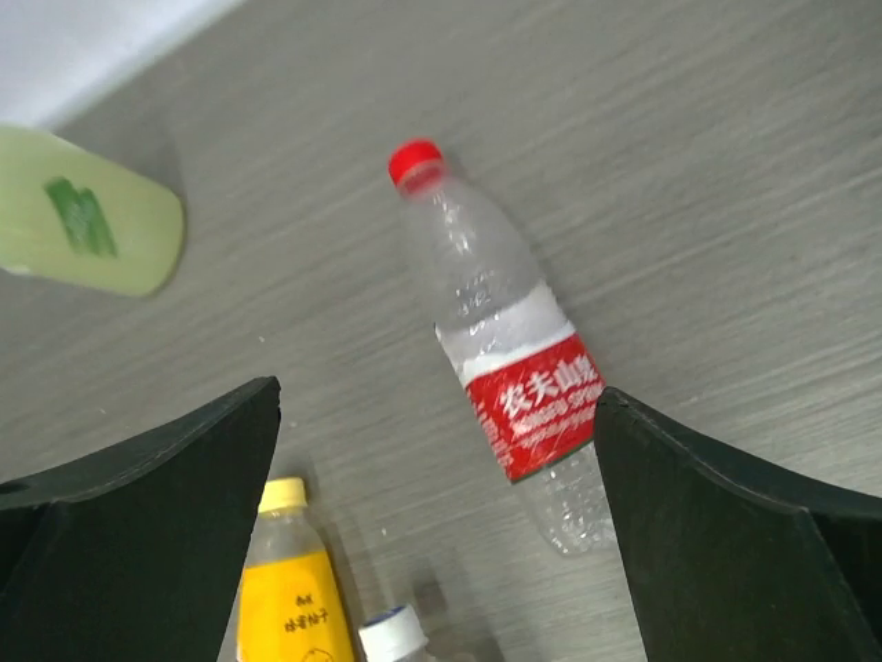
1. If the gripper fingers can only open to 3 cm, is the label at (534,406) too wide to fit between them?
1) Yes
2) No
1
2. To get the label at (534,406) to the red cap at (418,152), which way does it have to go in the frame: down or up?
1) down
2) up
2
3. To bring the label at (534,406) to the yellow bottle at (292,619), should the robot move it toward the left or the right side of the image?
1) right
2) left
2
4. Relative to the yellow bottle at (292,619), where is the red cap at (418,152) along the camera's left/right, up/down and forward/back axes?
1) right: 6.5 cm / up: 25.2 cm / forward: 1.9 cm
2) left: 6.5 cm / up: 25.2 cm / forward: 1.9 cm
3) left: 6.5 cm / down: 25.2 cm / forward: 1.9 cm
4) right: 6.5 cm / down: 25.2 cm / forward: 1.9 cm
1
